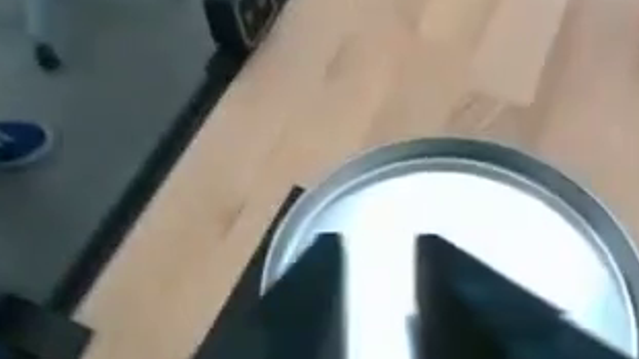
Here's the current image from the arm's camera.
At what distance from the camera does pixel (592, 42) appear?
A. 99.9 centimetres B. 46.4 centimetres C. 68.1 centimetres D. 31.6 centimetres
B.
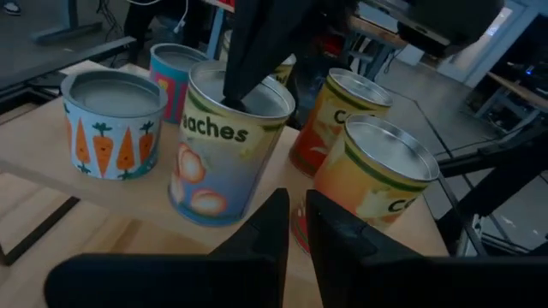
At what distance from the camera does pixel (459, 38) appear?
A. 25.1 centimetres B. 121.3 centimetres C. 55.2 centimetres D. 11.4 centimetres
D.
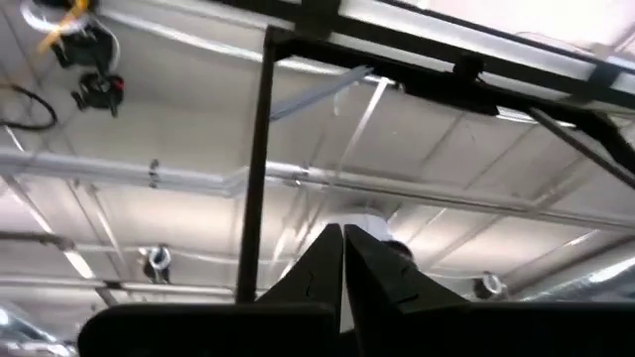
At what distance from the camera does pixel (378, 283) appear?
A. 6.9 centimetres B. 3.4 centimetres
A.
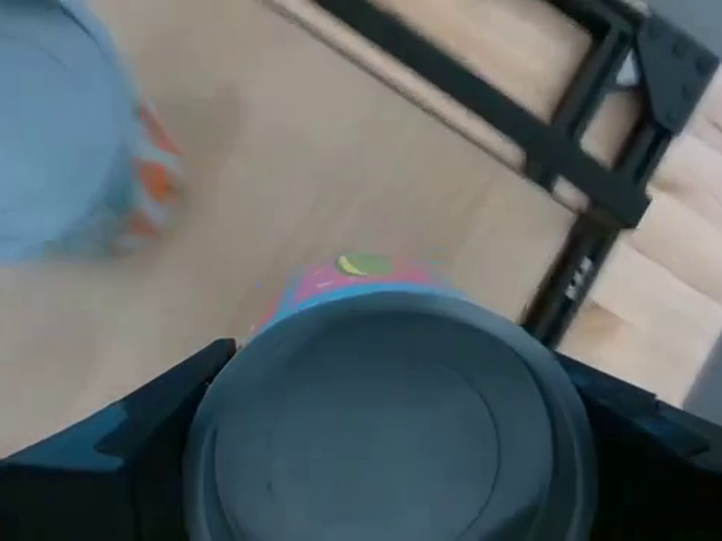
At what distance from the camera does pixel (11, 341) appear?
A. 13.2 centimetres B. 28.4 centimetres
B.
